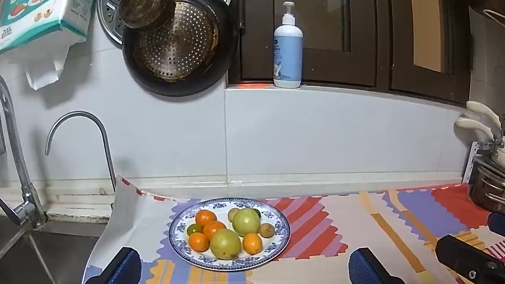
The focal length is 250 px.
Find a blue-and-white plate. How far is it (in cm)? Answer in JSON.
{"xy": [273, 246], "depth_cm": 40.4}
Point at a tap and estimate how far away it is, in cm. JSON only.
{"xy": [32, 211], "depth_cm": 44.4}
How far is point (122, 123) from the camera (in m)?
0.490
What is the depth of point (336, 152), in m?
0.537
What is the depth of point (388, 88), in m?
0.540
